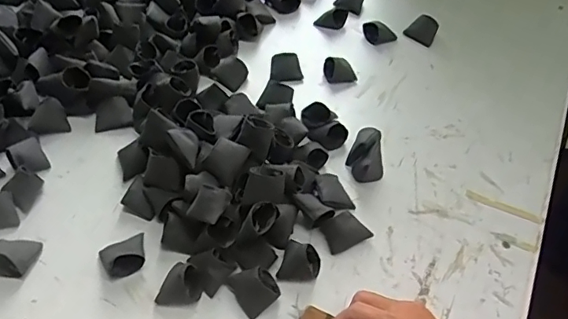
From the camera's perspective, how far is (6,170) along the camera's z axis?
1.822 ft

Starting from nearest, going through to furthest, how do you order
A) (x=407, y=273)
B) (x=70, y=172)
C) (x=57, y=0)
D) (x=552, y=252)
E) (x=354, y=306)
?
(x=354, y=306) < (x=407, y=273) < (x=70, y=172) < (x=57, y=0) < (x=552, y=252)

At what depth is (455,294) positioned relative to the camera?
471 millimetres

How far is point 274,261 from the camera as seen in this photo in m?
0.490

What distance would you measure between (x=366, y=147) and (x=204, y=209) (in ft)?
0.616

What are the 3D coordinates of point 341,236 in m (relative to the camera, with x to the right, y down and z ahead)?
(0.058, 0.077, 0.502)

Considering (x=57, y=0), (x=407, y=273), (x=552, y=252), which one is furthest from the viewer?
(x=552, y=252)

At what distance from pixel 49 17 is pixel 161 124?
0.255 meters

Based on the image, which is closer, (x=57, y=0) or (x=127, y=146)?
(x=127, y=146)

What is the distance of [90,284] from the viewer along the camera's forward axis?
0.472 meters

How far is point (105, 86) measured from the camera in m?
0.596

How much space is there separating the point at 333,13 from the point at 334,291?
1.352 ft

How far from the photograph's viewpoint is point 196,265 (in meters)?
0.455

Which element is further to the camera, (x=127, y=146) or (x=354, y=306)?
(x=127, y=146)

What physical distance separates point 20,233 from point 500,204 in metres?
0.495

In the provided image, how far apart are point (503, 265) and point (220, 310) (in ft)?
0.907

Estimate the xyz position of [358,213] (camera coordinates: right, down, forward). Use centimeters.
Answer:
(7.7, 5.6, 52.4)

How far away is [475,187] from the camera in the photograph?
55.0cm

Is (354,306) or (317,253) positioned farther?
(317,253)

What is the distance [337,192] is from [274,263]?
0.101 meters

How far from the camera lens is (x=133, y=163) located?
540 mm

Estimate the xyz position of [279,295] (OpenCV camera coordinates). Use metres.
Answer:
(-0.004, 0.121, 0.451)

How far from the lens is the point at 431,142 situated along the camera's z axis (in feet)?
1.940
